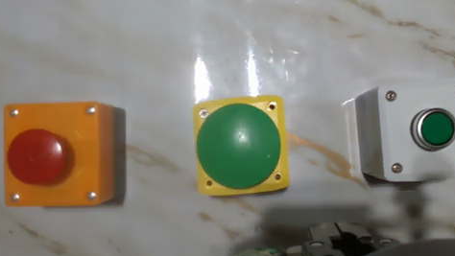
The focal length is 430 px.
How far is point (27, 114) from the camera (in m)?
0.329
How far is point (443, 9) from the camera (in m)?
0.394
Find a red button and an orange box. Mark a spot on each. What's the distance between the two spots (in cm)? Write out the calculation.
Red button: at (37, 149), depth ≈ 30.8 cm
Orange box: at (76, 123), depth ≈ 32.8 cm
Difference across the image ≈ 2.6 cm
Depth difference = 32.8 − 30.8 = 2.0 cm
Straight-line distance = √(difference across the image² + depth difference²) = √(2.6² + 2.0²) = 3.3 cm
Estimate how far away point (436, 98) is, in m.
0.319
